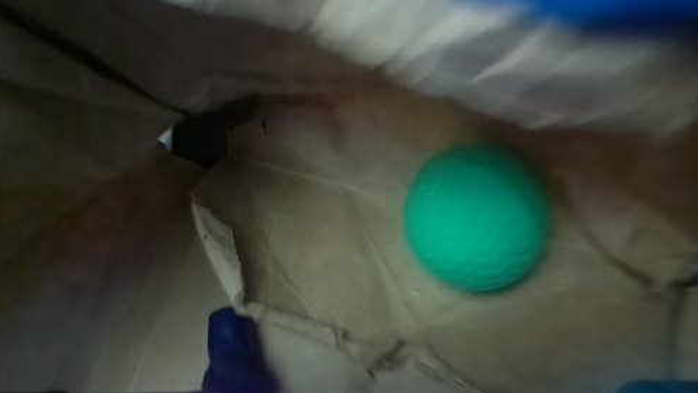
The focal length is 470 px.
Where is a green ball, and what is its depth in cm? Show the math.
Position in the image: (477, 220)
Endpoints: (411, 184), (545, 251)
Span in pixels = √((545 - 411)² + (251 - 184)²) = 150 px
True span ≈ 4.0 cm
Distance = focal length · true span / span in pixels = 470 · 4.0 / 150 = 12.5 cm
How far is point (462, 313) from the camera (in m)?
0.14
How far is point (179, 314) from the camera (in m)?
0.14
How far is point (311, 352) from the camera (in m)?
0.13
